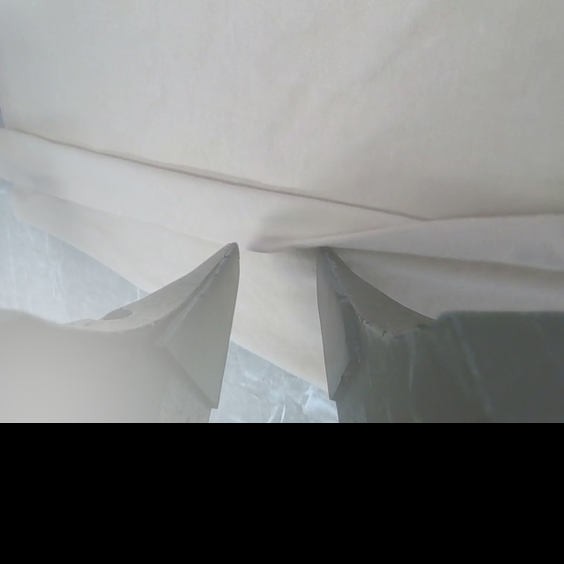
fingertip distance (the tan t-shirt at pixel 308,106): 2.4 inches
